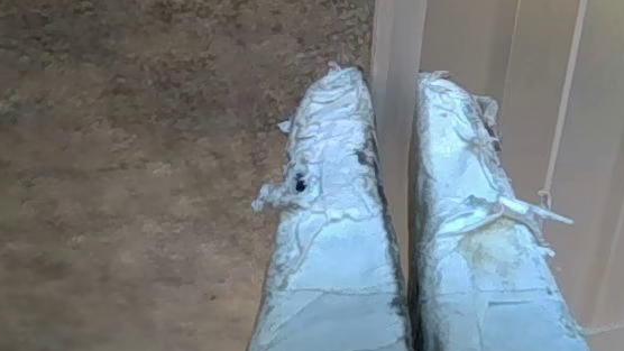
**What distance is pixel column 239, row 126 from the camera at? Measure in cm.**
37.5

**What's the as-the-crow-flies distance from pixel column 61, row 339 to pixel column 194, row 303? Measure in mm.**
93

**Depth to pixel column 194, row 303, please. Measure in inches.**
18.1

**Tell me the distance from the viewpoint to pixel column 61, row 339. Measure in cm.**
47.4

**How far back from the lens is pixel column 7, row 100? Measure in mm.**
356

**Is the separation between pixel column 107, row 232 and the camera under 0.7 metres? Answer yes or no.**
yes

